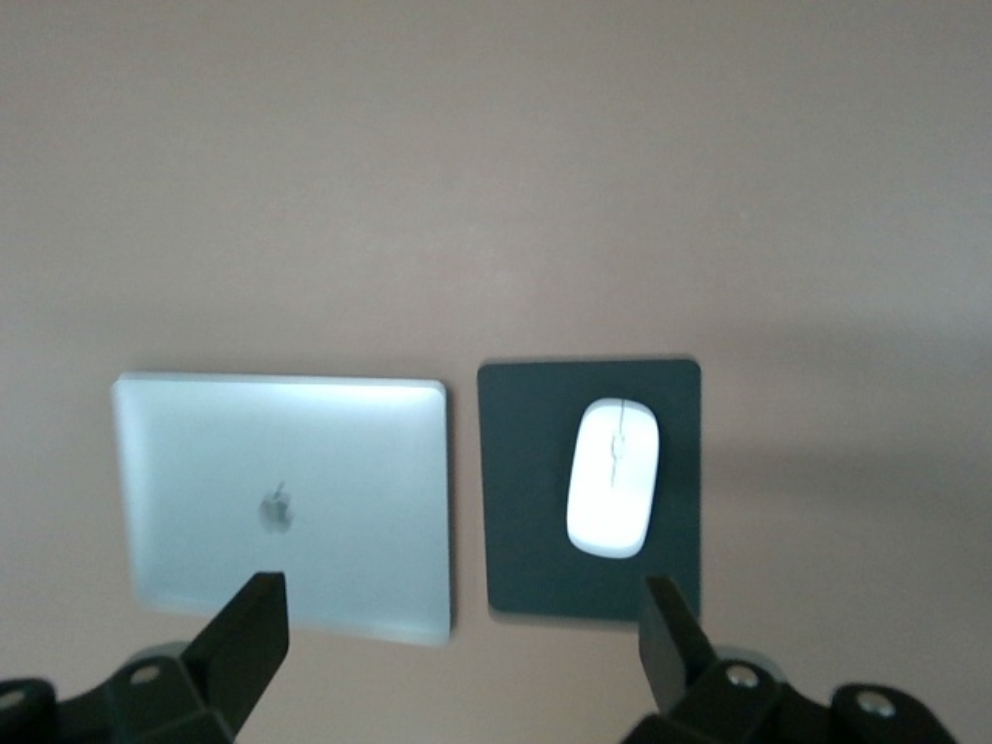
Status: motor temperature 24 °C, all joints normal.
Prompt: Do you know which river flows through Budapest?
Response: The Danube flows through Budapest.

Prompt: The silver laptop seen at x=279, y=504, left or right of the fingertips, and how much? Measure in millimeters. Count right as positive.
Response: -176

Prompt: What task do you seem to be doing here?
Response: Possibly arranging or picking up desk items

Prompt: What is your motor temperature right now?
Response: My motor temperature is 24 °C.

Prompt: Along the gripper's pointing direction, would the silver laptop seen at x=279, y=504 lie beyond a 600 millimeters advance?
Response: No.

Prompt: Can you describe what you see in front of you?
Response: I see a closed silver laptop on the left and a white mouse resting on a dark mouse pad on the right, all on a plain light surface. The two black fingers of my gripper reach in from the bottom corners.

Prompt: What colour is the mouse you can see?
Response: White

